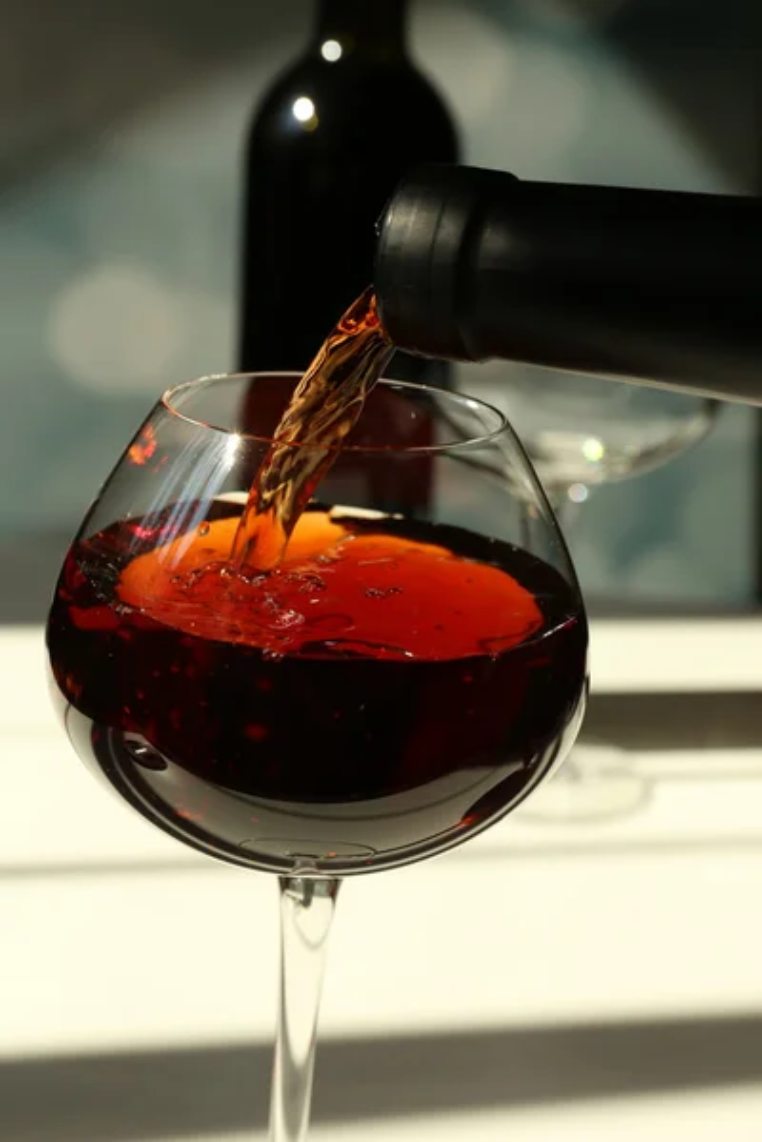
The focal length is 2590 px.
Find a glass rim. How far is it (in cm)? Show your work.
Position in the image: (353, 450)
Endpoints: (159, 400), (509, 427)
Size in pixels = √((509 - 159)² + (427 - 400)²) = 351 px
Real size ≈ 6.9 cm
Depth = focal length × real size / size in pixels = 2590 × 6.9 / 351 = 50.9 cm
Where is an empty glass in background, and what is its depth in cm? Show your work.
Position in the image: (572, 474)
Endpoints: (591, 379), (591, 817)
Size in pixels = 817 - 379 = 438 px
Real size ≈ 12.2 cm
Depth = focal length × real size / size in pixels = 2590 × 12.2 / 438 = 72.1 cm
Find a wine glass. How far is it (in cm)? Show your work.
Position in the image: (322, 655)
Endpoints: (271, 1135), (385, 381)
Size in pixels = √((385 - 271)² + (1135 - 381)²) = 763 px
Real size ≈ 14.1 cm
Depth = focal length × real size / size in pixels = 2590 × 14.1 / 763 = 47.9 cm
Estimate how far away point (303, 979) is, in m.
0.49
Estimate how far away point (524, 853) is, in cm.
64.9
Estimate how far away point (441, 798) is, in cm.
47.3
